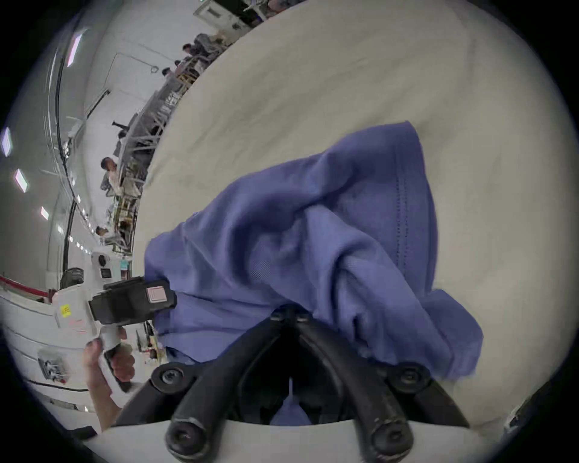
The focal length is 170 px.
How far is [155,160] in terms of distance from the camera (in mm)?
670

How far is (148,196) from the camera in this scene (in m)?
0.548

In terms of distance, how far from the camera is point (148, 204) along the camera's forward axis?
52.3 cm
